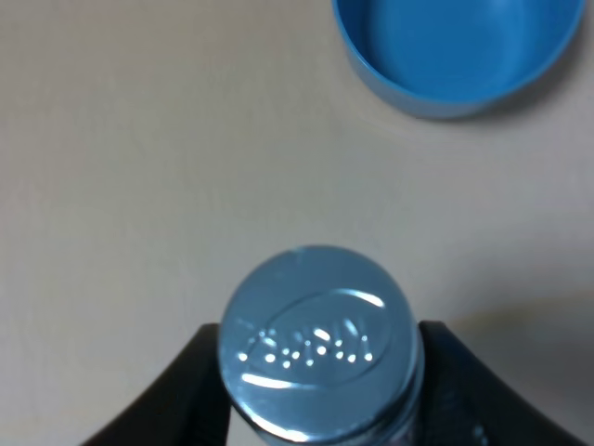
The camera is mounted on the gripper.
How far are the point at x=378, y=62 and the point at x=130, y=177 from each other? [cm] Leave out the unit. 14.4
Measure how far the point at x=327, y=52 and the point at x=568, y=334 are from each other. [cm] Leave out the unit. 18.5
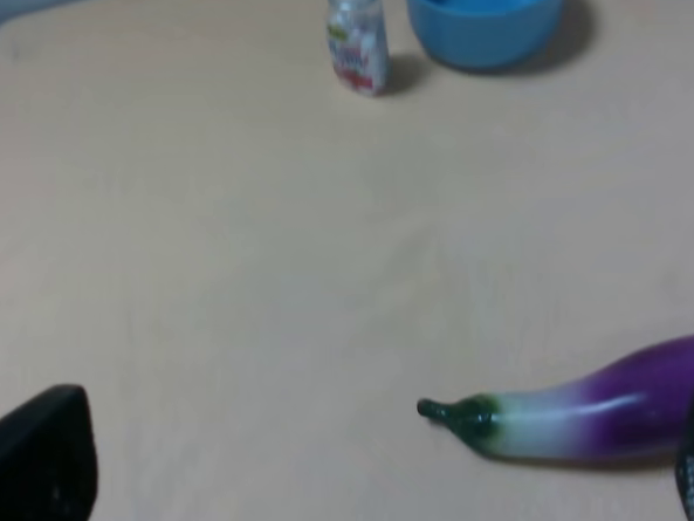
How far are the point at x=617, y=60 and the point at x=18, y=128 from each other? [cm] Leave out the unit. 46.6
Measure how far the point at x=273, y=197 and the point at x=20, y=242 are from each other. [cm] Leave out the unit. 17.5
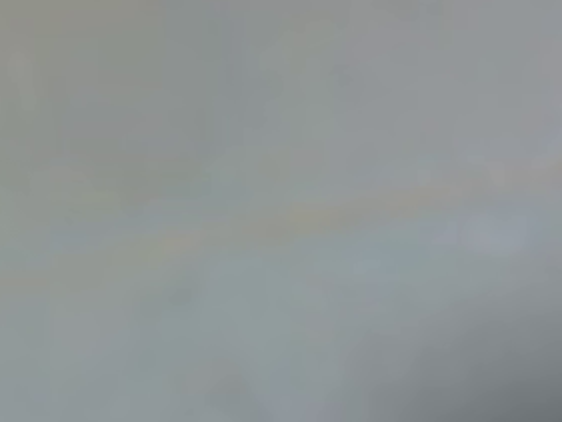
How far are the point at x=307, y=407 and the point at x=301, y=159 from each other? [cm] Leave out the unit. 7.3
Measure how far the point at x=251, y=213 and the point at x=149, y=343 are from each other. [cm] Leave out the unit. 4.9
